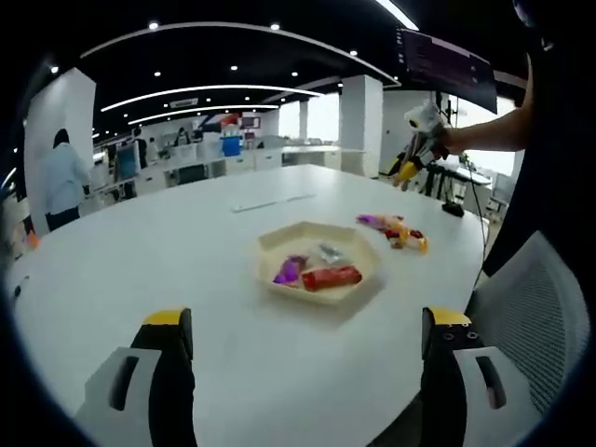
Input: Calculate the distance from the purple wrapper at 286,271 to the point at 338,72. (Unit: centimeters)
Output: roughly 512.8 centimeters
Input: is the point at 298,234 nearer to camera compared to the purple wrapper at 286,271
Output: no
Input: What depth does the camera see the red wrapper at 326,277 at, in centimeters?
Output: roughly 27.9 centimeters
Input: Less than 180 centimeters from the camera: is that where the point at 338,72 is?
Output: no
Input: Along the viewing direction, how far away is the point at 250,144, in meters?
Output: roughly 4.084 meters
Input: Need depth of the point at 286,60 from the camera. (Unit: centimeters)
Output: roughly 308.2 centimeters
